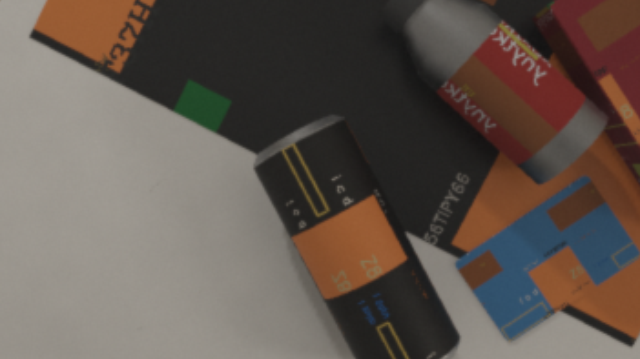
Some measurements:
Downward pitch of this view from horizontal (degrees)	89
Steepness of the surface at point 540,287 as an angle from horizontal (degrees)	0
